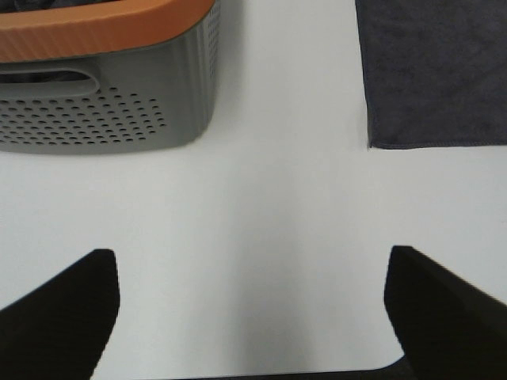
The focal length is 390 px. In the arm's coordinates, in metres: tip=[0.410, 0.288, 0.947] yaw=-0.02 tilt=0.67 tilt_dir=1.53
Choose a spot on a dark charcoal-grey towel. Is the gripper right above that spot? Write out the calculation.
Dark charcoal-grey towel: pixel (433, 53)
Where the gripper would land: (241, 289)
Offset right in the picture ≈ 0.200 m
Offset up in the picture ≈ 0.243 m
Picture right, in the arm's axes = (cos(yaw), sin(yaw)) = (cos(-0.02), sin(-0.02)) = (1.000, -0.020)
Picture up, in the arm's axes = (-sin(yaw), cos(yaw)) = (0.020, 1.000)
Move = offset right * picture right + offset up * picture up = 0.200 * (1.000, -0.020) + 0.243 * (0.020, 1.000) = (0.205, 0.239) m
Goal = tip + move = (0.410, 0.288) + (0.205, 0.239) = (0.615, 0.527) m
Length of the move = sqrt(0.205^2 + 0.239^2) = 0.315 m
Lined up (within 0.02 m)? 0.315 >= 0.02, so no
